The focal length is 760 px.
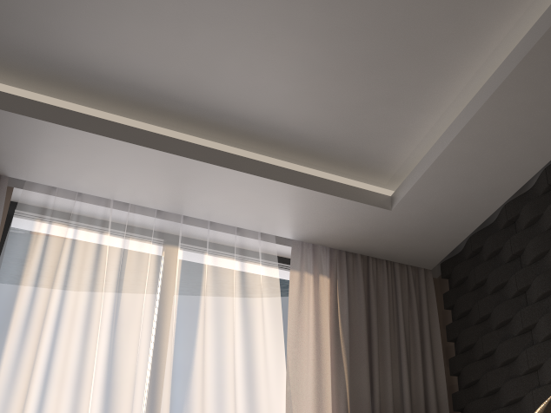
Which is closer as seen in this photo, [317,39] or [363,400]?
[317,39]

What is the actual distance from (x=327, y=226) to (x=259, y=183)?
573mm

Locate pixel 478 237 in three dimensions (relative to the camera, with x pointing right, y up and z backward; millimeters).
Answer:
(1144, -181, -4243)

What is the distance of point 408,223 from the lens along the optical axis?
4.22 metres

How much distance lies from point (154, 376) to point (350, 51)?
1787 millimetres

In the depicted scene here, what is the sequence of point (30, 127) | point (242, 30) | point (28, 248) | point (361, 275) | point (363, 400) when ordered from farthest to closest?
point (361, 275) → point (363, 400) → point (28, 248) → point (30, 127) → point (242, 30)

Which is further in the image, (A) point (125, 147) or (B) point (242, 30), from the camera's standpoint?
(A) point (125, 147)

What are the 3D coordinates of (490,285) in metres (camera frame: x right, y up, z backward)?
(1.15, -0.43, -4.02)

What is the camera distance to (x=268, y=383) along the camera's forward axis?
402 cm

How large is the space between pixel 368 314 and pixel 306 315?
17.5 inches

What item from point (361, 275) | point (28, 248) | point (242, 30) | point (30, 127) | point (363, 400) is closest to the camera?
point (242, 30)

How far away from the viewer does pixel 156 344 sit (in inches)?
152

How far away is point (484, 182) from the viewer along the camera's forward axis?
380 centimetres

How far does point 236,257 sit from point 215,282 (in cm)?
22

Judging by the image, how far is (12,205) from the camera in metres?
4.09

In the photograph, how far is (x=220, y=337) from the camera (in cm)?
402

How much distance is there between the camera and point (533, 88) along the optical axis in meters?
3.11

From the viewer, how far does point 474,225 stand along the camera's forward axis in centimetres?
422

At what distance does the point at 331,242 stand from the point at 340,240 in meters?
0.05

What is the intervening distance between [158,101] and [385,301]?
181 centimetres

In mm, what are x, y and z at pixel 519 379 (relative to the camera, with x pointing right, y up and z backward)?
(1178, -849, -3641)

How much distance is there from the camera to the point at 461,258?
4.46 m
